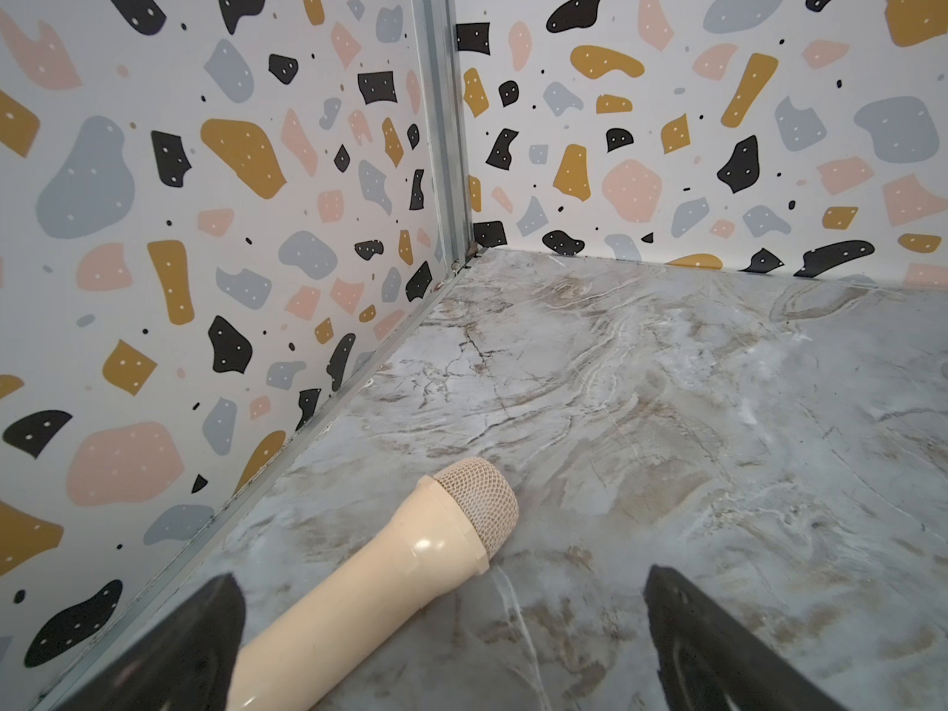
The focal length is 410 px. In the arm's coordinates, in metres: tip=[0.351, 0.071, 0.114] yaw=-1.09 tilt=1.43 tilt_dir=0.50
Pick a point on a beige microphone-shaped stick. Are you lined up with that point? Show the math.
Beige microphone-shaped stick: pixel (394, 570)
Spot straight below the gripper: below the picture
Offset right in the picture: about -0.029 m
Offset up in the picture: about 0.044 m
Picture right, in the arm's axes = (cos(yaw), sin(yaw)) = (cos(-1.09), sin(-1.09)) = (0.462, -0.887)
Picture up, in the arm's axes = (-sin(yaw), cos(yaw)) = (0.887, 0.462)
Move = offset right * picture right + offset up * picture up = -0.029 * (0.462, -0.887) + 0.044 * (0.887, 0.462) = (0.026, 0.046) m
Target = tip + move = (0.351, 0.071) + (0.026, 0.046) = (0.377, 0.117) m
Distance to move = sqrt(0.026^2 + 0.046^2) = 0.053 m
Lined up (within 0.02 m)? 0.053 >= 0.02, so no
